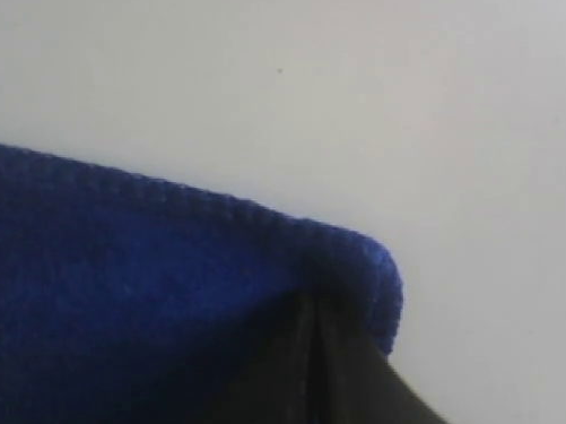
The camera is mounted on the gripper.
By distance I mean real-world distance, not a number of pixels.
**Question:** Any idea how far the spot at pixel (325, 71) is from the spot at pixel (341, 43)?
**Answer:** 0.7 centimeters.

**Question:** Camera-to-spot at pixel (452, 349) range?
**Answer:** 13.0 centimeters.

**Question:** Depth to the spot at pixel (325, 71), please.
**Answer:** 11.9 centimeters.

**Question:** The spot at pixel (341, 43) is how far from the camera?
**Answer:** 11.8 centimeters.

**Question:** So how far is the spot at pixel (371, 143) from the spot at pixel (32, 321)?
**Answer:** 7.8 centimeters.

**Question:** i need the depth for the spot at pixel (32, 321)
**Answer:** 11.4 centimeters.

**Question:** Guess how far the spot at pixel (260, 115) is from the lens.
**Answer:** 12.0 centimeters.

